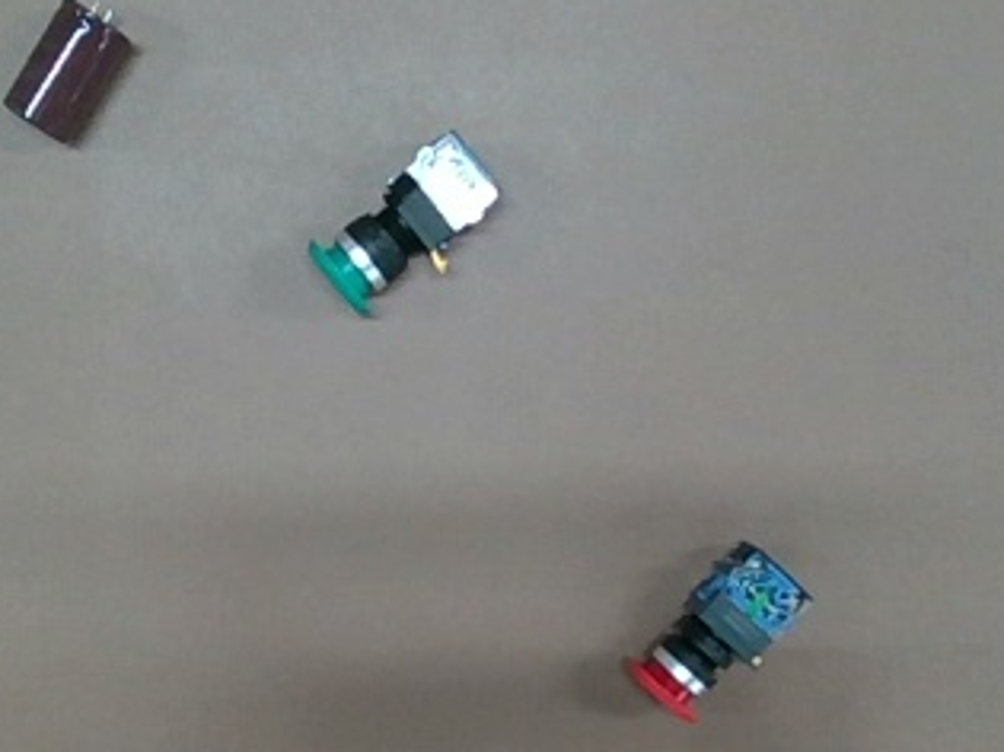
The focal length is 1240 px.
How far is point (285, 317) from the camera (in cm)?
53.6
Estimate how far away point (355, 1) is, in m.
0.513
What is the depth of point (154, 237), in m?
0.530
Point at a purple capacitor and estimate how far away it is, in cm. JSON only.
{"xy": [81, 52], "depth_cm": 49.3}
